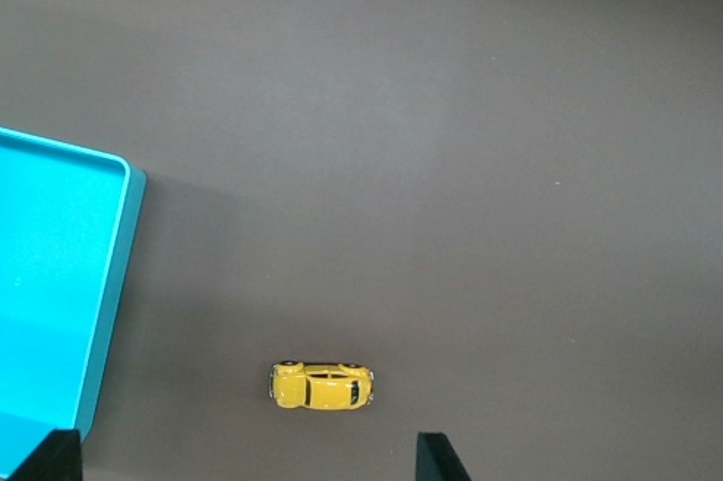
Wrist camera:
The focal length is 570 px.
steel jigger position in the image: not found
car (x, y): x=321, y=385
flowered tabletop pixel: not in view
